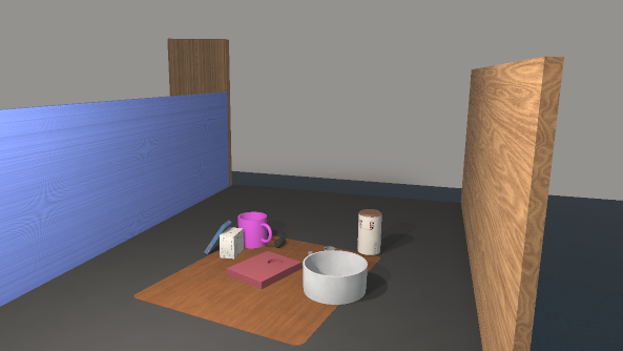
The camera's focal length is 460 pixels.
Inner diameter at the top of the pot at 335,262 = 146 mm
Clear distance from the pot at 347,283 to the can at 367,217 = 145 mm
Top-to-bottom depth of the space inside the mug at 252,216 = 83 mm
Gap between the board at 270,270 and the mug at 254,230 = 53 mm
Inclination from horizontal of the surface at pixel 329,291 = 88°
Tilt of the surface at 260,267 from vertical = 90°
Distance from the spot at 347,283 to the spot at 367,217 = 290 mm
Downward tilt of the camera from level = 13°
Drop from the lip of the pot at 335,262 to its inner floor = 65 mm
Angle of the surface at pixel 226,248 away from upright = 0°
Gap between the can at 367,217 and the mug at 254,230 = 248 mm
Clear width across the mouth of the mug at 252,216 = 74 mm
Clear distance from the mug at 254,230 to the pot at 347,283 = 220 mm
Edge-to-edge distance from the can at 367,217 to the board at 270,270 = 192 mm
